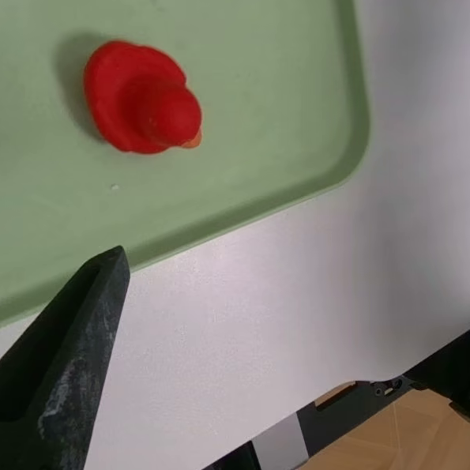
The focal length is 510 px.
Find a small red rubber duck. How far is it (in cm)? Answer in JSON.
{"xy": [140, 99], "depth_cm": 20.7}
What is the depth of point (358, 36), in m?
0.28
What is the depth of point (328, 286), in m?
0.33
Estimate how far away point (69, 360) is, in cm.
8.5
